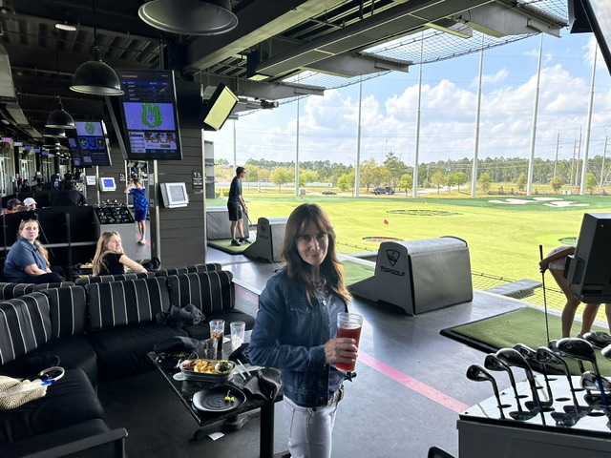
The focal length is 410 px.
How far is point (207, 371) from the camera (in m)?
2.377
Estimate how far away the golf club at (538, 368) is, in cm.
144.9
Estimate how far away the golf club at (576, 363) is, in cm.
147.1
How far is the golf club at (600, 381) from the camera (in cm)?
136.0
